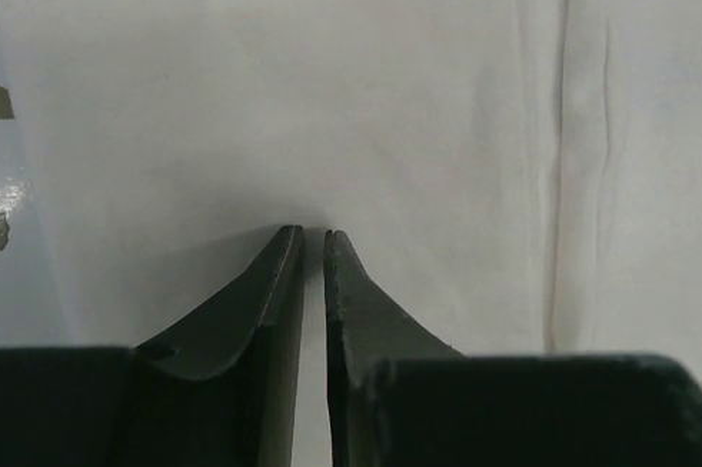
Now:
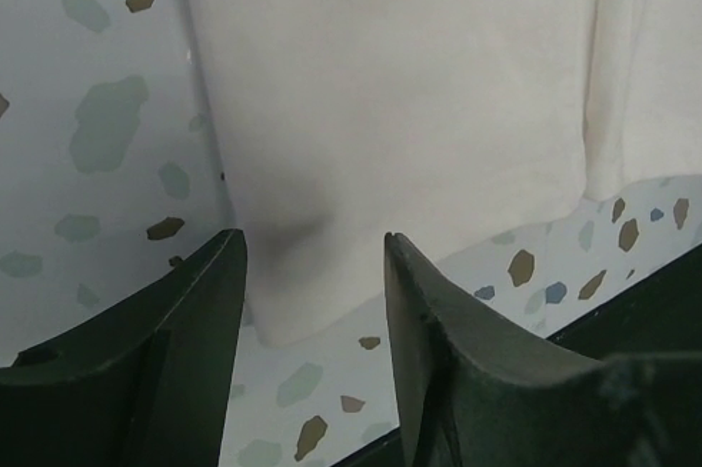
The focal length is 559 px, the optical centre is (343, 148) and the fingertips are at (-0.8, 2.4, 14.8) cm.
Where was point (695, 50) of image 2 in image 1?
[683, 261]
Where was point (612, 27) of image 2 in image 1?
[574, 244]
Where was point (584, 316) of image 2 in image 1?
out of view
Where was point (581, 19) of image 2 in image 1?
[533, 237]
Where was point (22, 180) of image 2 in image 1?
out of view
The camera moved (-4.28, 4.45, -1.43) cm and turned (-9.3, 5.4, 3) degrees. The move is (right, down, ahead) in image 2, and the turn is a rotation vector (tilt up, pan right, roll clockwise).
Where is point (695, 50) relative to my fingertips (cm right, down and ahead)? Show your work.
Same point in image 1: (683, 261)
Lens distortion: small
With the camera's turn undone = (683, 261) rotated by (9.3, -5.4, -3) degrees = (612, 150)
Parallax in y = 150 − 50 = 100 px
Pixels from centre = 150 − 148 = 2 px
Depth = (focal length × move down − pixels from centre × move ahead) / parallax = (559 × 4.45 − 2 × (-1.43)) / 100 = (2487.55 − (-2.86)) / 100 = 2490.41 / 100 = 24.9 cm
Right of the camera ≈ 15.9 cm
Down from the camera ≈ -4.4 cm
Offset = (right, down, depth) − fingertips = (15.9, -4.4, 24.9) − (-0.8, 2.4, 14.8) = (16.7, -6.8, 10.1) cm
Between the fingers? no
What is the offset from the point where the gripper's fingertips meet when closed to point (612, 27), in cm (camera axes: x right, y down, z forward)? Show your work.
Same point in image 1: (574, 244)
Lens distortion: small
With the camera's turn undone = (574, 244) rotated by (9.3, -5.4, -3) degrees = (514, 140)
Parallax in y = 140 − 27 = 113 px
Pixels from centre = 140 − 148 = -8 px
Depth = (focal length × move down − pixels from centre × move ahead) / parallax = (559 × 4.45 − (-8) × (-1.43)) / 113 = (2487.55 − 11.44) / 113 = 2476.11 / 113 = 21.9 cm
Right of the camera = (x − centre x) × depth / focal length = (612 − 343) × 21.9 / 559 = 10.5 cm
Down from the camera = (y − centre y) × depth / focal length = (27 − 148) × 21.9 / 559 = -4.7 cm
Offset = (right, down, depth) − fingertips = (10.5, -4.7, 21.9) − (-0.8, 2.4, 14.8) = (11.3, -7.1, 7.1) cm
Between the fingers? no
